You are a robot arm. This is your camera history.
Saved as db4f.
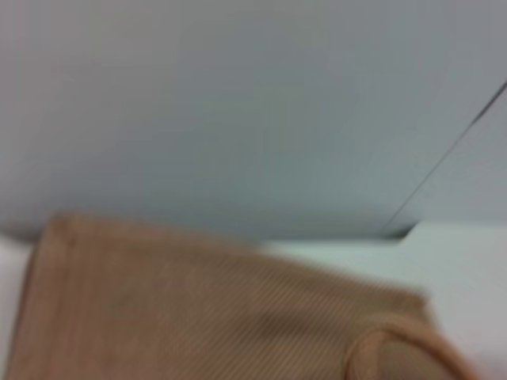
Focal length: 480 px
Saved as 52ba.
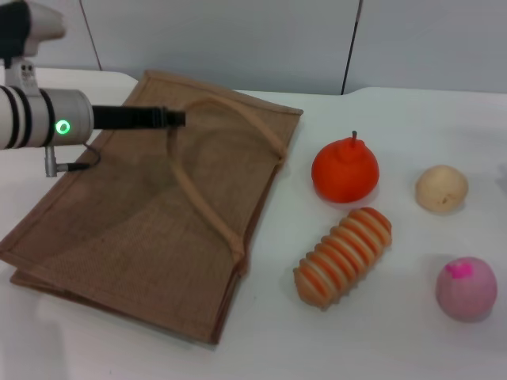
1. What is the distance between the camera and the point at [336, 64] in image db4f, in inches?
14.4
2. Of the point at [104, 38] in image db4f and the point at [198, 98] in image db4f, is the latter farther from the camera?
yes
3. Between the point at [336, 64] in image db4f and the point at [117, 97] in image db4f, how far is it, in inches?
6.5
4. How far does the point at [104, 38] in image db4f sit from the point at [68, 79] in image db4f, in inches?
1.7
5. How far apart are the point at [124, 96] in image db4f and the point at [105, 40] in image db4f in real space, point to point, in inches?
1.8
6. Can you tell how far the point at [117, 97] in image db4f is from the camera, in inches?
14.1
